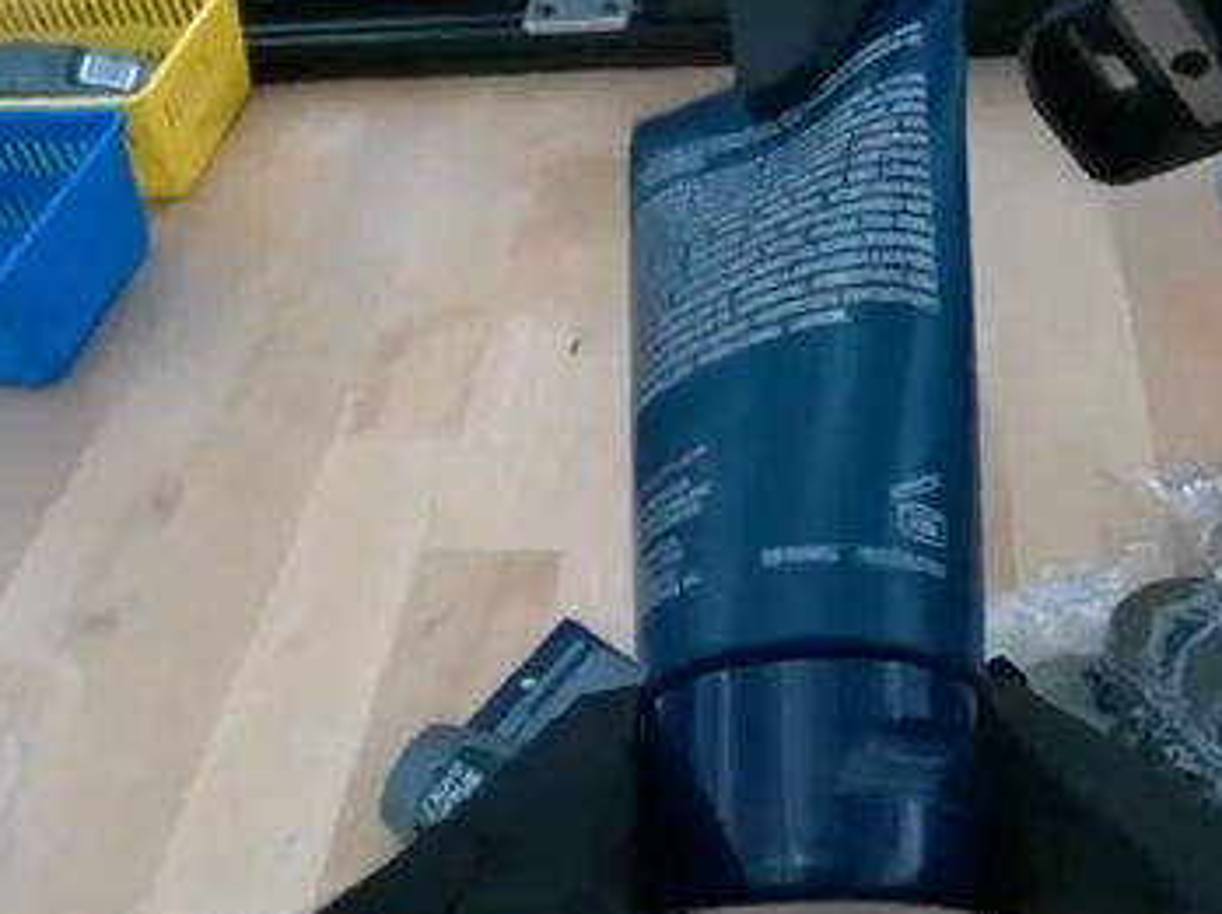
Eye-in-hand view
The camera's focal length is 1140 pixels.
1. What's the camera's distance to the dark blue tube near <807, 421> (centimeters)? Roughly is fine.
10 cm
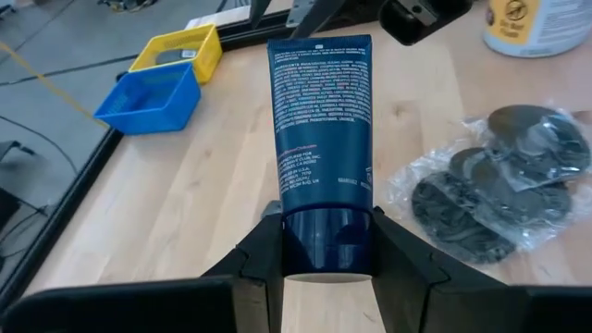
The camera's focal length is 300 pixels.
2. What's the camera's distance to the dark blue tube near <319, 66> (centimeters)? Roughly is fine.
9 cm
